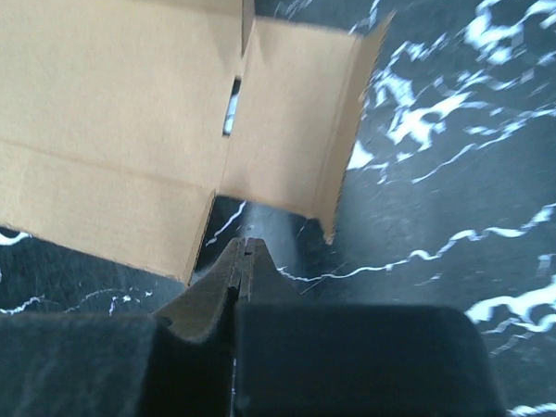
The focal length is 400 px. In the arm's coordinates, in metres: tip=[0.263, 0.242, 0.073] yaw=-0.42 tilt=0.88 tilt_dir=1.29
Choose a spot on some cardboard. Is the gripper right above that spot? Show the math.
Cardboard: pixel (54, 75)
Where the gripper would land: (268, 232)
Error right in the picture ≈ -0.120 m
Error up in the picture ≈ 0.088 m
Picture right, in the arm's axes = (cos(yaw), sin(yaw)) = (cos(-0.42), sin(-0.42)) = (0.913, -0.408)
Picture up, in the arm's axes = (-sin(yaw), cos(yaw)) = (0.408, 0.913)
Move = error right * picture right + error up * picture up = -0.120 * (0.913, -0.408) + 0.088 * (0.408, 0.913) = (-0.074, 0.129) m
Target = tip + move = (0.263, 0.242) + (-0.074, 0.129) = (0.189, 0.371) m
Length of the move = sqrt((-0.074)^2 + 0.129^2) = 0.149 m
Lined up (within 0.02 m)? 0.149 >= 0.02, so no
